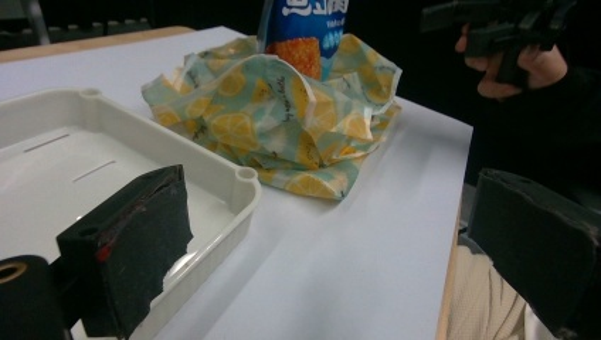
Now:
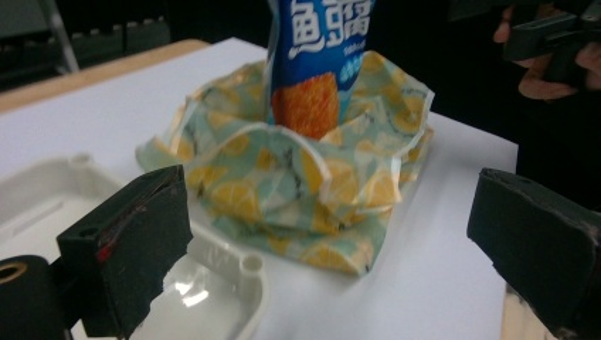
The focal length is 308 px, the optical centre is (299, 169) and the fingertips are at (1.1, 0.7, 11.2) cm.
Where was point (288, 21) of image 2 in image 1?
out of view
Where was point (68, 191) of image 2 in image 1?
[74, 124]
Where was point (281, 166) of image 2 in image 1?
[273, 96]
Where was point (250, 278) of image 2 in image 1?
[244, 183]
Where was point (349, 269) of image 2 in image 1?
[327, 193]
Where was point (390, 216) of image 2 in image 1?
[362, 162]
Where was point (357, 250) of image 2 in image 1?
[334, 178]
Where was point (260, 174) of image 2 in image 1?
[254, 106]
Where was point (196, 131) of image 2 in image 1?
[197, 75]
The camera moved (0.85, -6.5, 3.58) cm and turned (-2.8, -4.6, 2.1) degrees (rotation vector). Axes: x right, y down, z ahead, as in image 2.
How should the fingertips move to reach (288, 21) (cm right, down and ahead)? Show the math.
Same point in image 1: out of view, so can't triangulate
Depth by eye ≈ 20.9 cm
Right of the camera = (x - centre x) · depth / focal length = (288 - 299) · 20.9 / 308 = -0.7 cm
Down from the camera = (y - centre y) · depth / focal length = (21 - 169) · 20.9 / 308 = -10.0 cm
From the fingertips = (right, down, depth) - fingertips = (-0.7, -10.0, 20.9) - (1.1, 0.7, 11.2) = (-1.8, -10.7, 9.7) cm
Would the fingertips close on that exact spot? no
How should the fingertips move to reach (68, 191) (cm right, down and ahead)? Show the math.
Same point in image 1: (74, 124)
Lens distortion: small
Corrected for the turn = (74, 124) rotated by (2.8, 4.6, -2.1) degrees = (107, 119)
Shift in y = 119 - 191 = -72 px
Pixels from centre = 119 - 169 = -50 px
Depth = (focal length · move down - pixels from centre · move ahead) / shift = (308 · (-6.5) - (-50) · 3.58) / (-72) = (-2002 - (-179)) / (-72) = -1823 / (-72) = 25.3 cm
Right of the camera ≈ -19.2 cm
Down from the camera ≈ 1.9 cm
From the fingertips = (right, down, depth) - fingertips = (-19.2, 1.9, 25.3) - (1.1, 0.7, 11.2) = (-20.3, 1.2, 14.1) cm
Would the fingertips close on that exact spot? no
